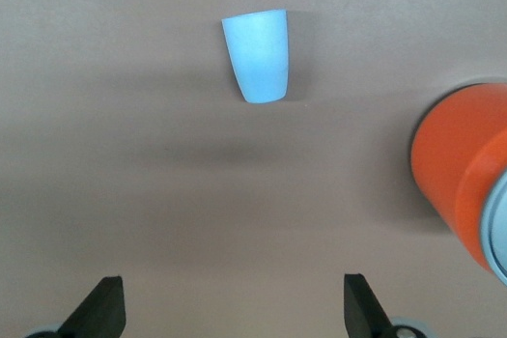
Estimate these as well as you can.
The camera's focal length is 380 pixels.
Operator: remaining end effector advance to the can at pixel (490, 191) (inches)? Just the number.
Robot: 5.8
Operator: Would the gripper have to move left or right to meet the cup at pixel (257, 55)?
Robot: right
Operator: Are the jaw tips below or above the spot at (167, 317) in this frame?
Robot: above
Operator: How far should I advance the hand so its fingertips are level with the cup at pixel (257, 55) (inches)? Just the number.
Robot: 11.0
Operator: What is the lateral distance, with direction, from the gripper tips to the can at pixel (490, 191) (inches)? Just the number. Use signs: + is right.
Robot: +8.1
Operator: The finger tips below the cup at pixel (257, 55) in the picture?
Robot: yes
